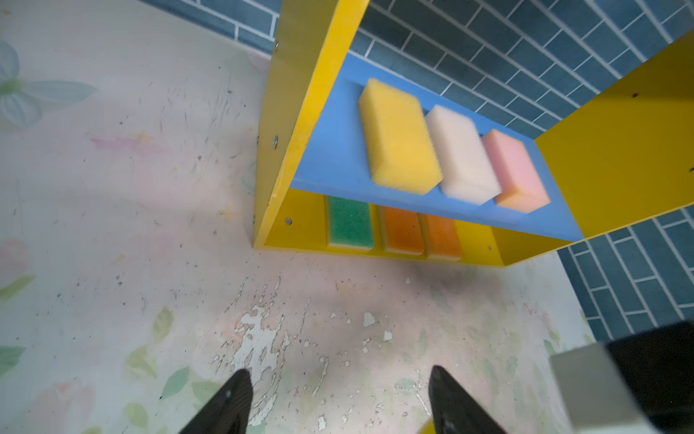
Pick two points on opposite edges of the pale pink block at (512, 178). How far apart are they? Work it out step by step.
Real size ≈ 11.6 cm
Edge pixels: (490, 131), (528, 212)
Apparent size = sqrt((528 - 490)^2 + (212 - 131)^2) = 89 px
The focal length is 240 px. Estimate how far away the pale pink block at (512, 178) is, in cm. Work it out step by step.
Distance = focal length * real size / apparent size = 240 * 11.6 / 89 = 31.3 cm
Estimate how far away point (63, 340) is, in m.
0.21
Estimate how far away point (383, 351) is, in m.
0.33
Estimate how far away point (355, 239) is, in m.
0.34
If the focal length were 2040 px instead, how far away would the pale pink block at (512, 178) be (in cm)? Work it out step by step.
Distance = focal length * real size / apparent size = 2040 * 11.6 / 89 = 265.9 cm
